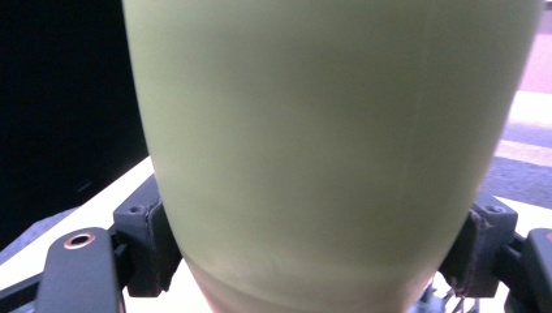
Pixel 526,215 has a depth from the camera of 34.0 centimeters.
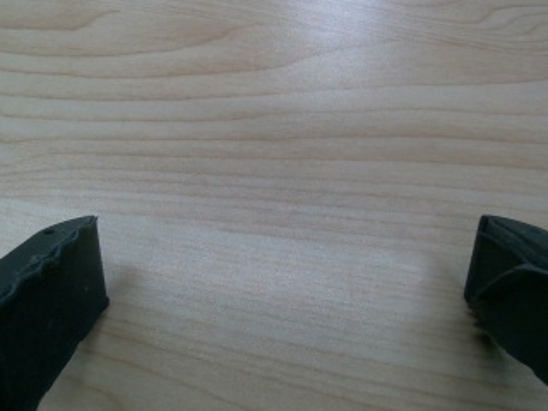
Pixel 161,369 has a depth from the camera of 8.8 centimeters.
